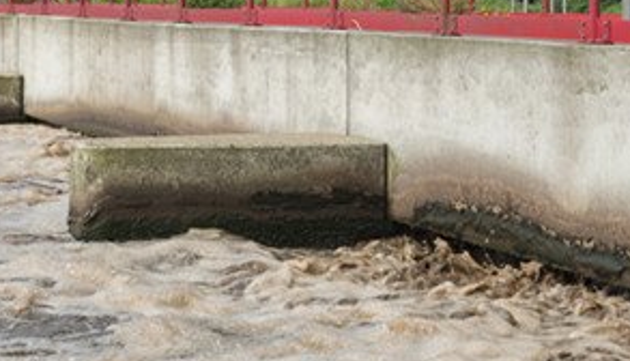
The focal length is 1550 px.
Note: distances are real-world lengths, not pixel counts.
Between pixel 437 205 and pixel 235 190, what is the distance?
3.87ft

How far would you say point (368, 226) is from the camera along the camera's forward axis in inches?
352

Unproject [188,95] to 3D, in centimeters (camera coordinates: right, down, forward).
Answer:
(-102, -69, 1252)

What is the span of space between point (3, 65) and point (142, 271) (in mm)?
10968

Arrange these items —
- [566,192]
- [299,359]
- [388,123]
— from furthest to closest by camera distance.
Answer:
[388,123]
[566,192]
[299,359]

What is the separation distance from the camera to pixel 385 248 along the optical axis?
28.5 feet

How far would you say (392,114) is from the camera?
9051 mm

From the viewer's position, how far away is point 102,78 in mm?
14772

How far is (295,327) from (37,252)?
2.35m

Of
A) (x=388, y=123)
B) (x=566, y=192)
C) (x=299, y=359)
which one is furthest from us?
(x=388, y=123)

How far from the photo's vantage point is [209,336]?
6.62 meters

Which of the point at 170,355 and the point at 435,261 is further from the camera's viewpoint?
the point at 435,261

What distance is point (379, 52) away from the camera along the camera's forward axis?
9.24 m

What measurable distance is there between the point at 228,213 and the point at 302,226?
423mm

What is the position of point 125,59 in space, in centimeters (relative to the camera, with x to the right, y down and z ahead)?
(-173, -111, 1414)

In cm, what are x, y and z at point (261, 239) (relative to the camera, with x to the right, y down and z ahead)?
(-30, 33, 882)

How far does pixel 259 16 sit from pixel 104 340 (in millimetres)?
5547

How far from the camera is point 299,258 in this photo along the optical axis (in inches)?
333

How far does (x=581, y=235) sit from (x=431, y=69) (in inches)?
67.6

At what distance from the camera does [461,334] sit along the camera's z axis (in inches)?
260

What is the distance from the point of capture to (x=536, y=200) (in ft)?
25.2

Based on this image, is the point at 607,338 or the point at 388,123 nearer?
the point at 607,338

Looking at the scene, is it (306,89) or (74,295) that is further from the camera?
(306,89)
